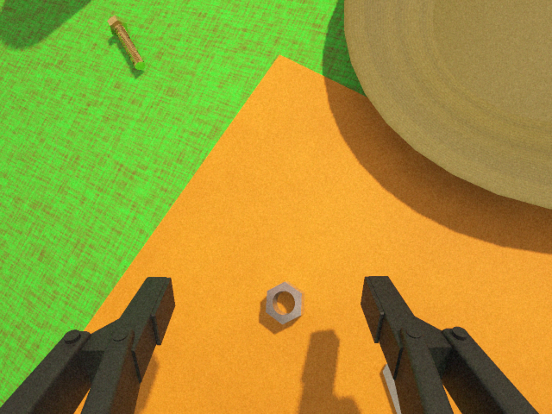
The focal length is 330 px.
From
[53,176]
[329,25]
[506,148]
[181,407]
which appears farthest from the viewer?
[53,176]

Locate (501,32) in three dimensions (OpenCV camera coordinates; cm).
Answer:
(12.6, -9.7, 18.6)

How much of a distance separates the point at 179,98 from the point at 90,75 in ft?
0.289

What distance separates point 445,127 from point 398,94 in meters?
0.030

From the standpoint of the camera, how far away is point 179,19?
256 millimetres

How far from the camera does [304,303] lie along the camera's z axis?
183 mm

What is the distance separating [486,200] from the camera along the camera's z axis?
173 millimetres

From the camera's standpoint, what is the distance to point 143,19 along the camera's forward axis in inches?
10.45

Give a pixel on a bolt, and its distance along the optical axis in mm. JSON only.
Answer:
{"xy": [122, 31], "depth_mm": 256}

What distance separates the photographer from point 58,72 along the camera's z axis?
27.7 centimetres

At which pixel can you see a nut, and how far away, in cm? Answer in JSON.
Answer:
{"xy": [274, 306], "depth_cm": 18.2}

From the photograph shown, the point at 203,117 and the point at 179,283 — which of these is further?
the point at 203,117

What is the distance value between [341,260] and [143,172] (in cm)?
14.8

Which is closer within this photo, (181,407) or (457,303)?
(457,303)

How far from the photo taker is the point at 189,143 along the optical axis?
0.229m

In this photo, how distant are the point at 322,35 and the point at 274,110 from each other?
0.198 ft

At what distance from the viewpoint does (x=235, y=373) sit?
0.187m

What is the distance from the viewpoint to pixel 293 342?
0.182 metres

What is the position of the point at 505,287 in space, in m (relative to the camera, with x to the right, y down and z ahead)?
(0.112, 0.039, 0.163)
